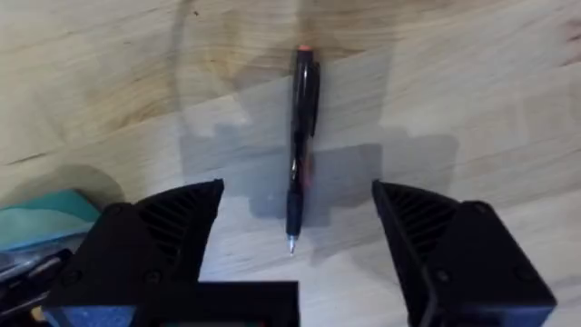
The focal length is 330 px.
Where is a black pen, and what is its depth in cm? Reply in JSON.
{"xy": [301, 149], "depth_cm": 21.9}
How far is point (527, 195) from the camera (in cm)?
23.9
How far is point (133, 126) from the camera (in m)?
0.221
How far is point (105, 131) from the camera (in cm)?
22.2
